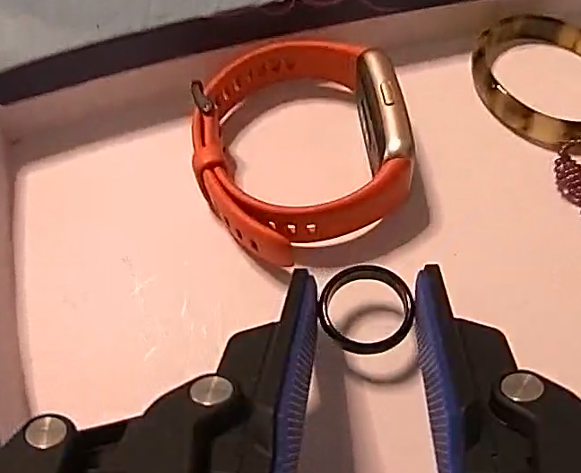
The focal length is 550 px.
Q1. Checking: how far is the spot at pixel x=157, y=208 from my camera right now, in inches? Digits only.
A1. 6.3

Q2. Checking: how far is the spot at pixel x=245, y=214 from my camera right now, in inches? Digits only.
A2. 5.5

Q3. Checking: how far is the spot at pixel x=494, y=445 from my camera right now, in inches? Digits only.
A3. 2.9

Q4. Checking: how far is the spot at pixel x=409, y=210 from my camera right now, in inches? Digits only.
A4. 6.2

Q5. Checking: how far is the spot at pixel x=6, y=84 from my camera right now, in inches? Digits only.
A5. 6.0

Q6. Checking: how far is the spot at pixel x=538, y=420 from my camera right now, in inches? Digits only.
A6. 2.8

